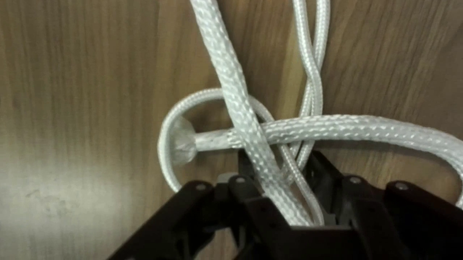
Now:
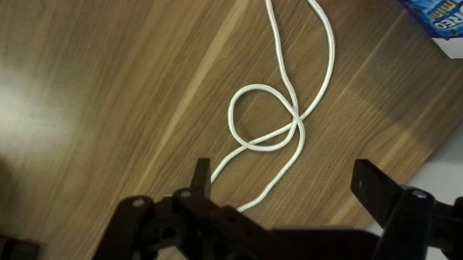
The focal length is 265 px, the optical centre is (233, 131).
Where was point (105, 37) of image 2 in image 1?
[106, 100]
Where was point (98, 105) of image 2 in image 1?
[139, 214]
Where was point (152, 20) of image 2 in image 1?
[169, 35]
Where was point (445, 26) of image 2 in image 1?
out of view
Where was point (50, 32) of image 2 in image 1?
[23, 130]
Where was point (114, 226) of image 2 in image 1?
on the gripper
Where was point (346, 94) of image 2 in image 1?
out of view
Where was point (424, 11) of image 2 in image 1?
out of view
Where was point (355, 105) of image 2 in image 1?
out of view
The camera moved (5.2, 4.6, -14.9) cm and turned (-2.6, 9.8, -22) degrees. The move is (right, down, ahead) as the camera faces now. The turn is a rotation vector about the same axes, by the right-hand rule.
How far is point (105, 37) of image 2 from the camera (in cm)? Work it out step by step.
In image 1: (106, 100)
Lens distortion: small
With the camera's turn undone = (106, 100) rotated by (2.6, -9.8, 22) degrees = (71, 25)
Parallax in x = 71 − 105 = -34 px
Pixels from centre = 71 − 233 = -162 px
Depth = (focal length × move right − pixels from centre × move ahead) ÷ parallax = (265 × 5.2 − (-162) × (-14.9)) ÷ (-34) = (1378 − 2413.8) ÷ (-34) = -1035.8 ÷ (-34) = 30.5 cm
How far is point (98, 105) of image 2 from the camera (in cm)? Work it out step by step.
In image 1: (139, 214)
Lens distortion: small
With the camera's turn undone = (139, 214) rotated by (2.6, -9.8, 22) degrees = (62, 155)
Parallax in y = 155 − 105 = 50 px
Pixels from centre = 155 − 131 = 24 px
Depth = (focal length × move down − pixels from centre × move ahead) ÷ parallax = (265 × 4.6 − 24 × (-14.9)) ÷ 50 = (1219 − (-357.6)) ÷ 50 = 1576.6 ÷ 50 = 31.5 cm
